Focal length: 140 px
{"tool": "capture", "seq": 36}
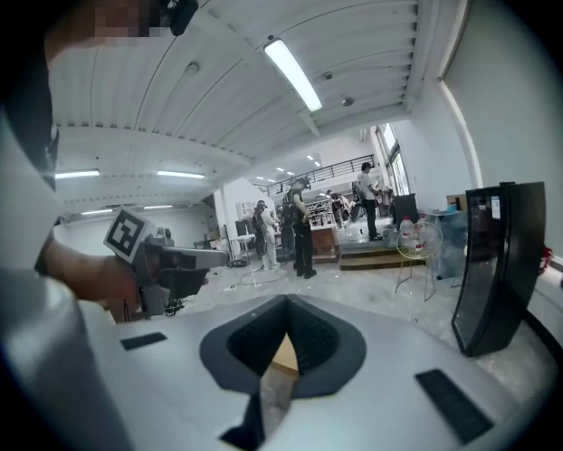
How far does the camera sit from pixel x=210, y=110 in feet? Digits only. 5.2
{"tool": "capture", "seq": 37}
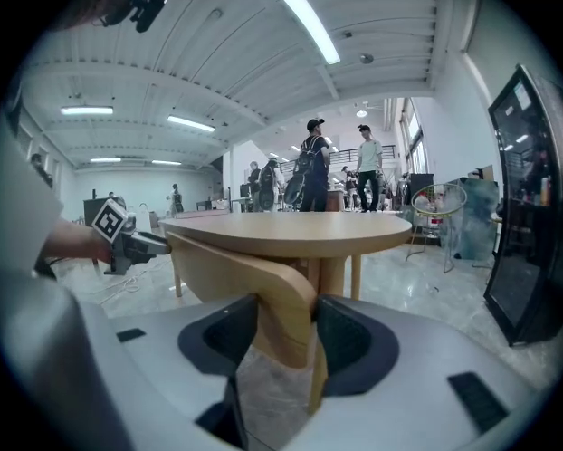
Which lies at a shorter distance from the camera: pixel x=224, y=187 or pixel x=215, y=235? pixel x=215, y=235
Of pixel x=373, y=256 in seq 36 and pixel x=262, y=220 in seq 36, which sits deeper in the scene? pixel x=262, y=220 in seq 36
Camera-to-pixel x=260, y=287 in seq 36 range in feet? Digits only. 7.3
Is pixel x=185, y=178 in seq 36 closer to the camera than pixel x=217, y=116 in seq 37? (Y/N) N
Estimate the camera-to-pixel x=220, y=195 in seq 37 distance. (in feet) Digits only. 16.4
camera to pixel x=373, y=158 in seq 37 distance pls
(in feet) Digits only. 6.2
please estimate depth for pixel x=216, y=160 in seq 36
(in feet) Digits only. 10.5
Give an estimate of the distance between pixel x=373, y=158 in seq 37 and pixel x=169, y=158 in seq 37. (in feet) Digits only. 21.6
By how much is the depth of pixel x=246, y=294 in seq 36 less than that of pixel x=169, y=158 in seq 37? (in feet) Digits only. 7.1
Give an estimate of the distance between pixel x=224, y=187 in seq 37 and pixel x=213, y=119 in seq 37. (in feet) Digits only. 7.8
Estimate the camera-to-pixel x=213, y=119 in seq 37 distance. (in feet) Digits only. 9.4
